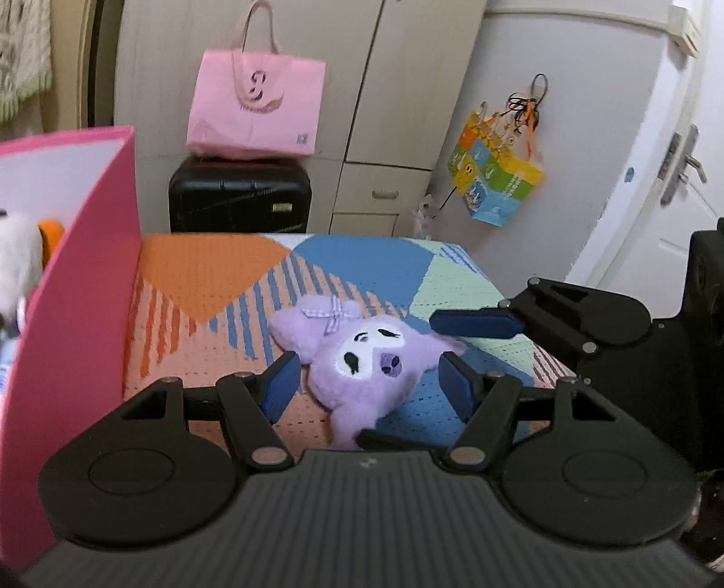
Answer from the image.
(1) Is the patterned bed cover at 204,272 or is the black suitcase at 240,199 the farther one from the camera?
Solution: The black suitcase
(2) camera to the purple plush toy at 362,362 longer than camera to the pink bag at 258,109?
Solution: Nope
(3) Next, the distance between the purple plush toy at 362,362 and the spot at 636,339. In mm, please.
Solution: 146 mm
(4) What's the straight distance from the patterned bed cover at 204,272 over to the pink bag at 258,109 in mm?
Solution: 597 mm
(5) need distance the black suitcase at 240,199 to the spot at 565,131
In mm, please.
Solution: 775 mm
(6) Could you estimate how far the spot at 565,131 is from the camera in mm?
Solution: 634 mm
